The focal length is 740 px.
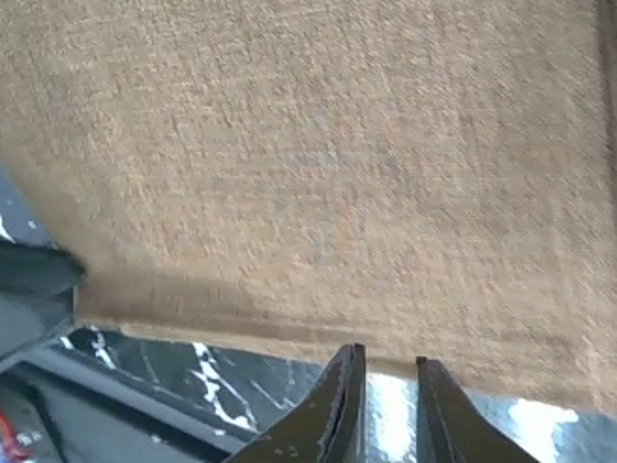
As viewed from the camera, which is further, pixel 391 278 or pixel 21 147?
pixel 21 147

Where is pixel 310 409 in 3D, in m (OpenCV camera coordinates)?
(0.000, 0.026, 0.108)

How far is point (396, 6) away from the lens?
177 mm

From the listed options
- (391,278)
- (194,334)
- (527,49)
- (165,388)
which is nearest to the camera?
(527,49)

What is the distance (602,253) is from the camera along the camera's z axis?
17.7 cm

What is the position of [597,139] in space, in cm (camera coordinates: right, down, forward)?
(6.6, -2.1, 16.4)

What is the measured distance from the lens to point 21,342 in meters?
0.28

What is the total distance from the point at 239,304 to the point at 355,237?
0.235ft

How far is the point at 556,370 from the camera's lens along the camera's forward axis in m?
0.20

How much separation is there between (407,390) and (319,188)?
8.1 cm

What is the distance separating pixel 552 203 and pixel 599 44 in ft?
0.14

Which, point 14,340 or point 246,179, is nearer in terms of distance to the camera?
point 246,179

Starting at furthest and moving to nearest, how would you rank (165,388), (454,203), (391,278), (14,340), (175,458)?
(175,458), (165,388), (14,340), (391,278), (454,203)

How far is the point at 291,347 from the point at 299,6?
127mm

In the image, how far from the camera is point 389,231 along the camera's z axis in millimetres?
214

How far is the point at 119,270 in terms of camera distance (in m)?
0.32

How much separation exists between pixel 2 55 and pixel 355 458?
0.24 meters

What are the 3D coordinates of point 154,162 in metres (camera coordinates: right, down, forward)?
(-0.052, -0.024, 0.264)

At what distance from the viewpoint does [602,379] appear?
0.646 ft

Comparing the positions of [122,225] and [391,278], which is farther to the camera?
[122,225]

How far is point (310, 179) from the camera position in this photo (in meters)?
0.22

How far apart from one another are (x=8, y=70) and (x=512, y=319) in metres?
0.21

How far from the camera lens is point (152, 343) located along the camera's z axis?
0.35 m
